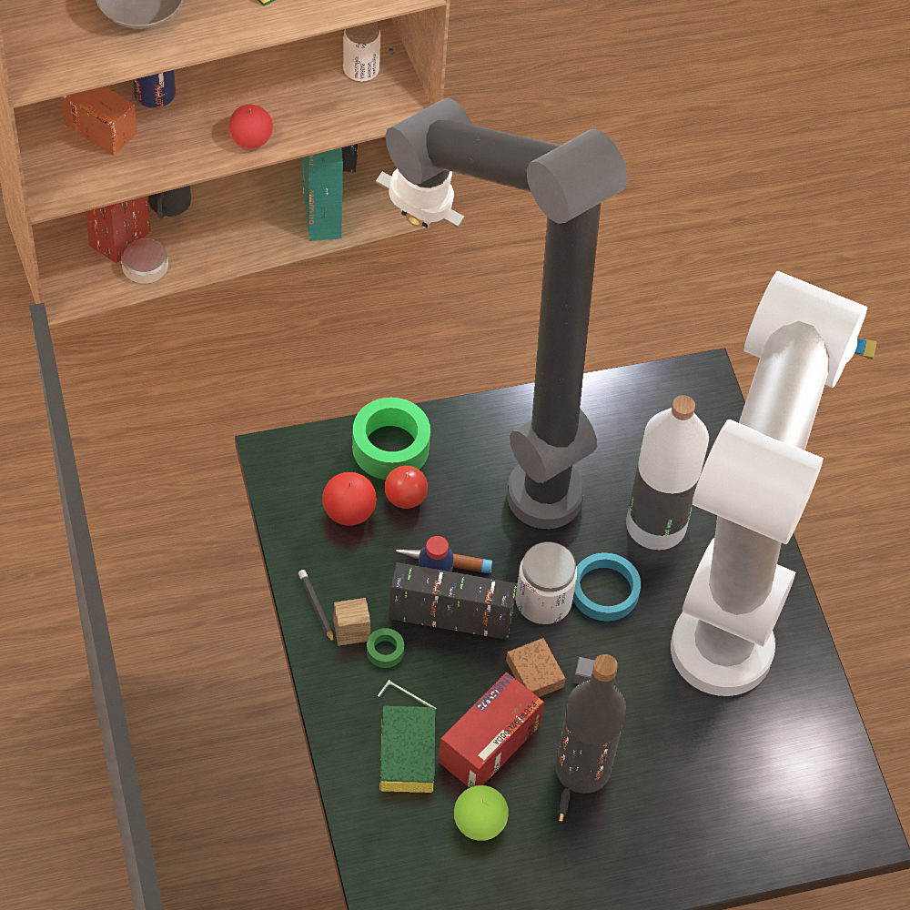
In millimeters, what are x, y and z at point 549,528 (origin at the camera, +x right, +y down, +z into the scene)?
(135, 105, 3545)

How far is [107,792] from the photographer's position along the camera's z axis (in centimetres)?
402.2

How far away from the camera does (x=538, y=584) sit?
338.1 cm

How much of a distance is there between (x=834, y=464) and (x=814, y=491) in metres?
0.07

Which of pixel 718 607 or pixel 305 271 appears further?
pixel 305 271

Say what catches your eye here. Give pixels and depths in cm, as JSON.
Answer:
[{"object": "pencil", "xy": [316, 604], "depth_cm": 345.5}]

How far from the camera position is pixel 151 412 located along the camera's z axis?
4.42m

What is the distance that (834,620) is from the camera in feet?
13.98

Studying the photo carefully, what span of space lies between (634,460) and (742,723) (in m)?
0.44

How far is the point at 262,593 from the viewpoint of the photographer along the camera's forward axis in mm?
4233

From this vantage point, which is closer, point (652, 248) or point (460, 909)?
point (460, 909)

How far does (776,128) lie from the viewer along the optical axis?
4.84 meters

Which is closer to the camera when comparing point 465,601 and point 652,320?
point 465,601

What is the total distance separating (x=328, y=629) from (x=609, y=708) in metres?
0.47

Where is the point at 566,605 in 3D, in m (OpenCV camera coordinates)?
(0.155, 0.210, 3.440)

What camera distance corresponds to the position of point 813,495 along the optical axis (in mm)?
4395

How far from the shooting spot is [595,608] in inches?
136.13

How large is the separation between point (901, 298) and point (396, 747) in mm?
1752
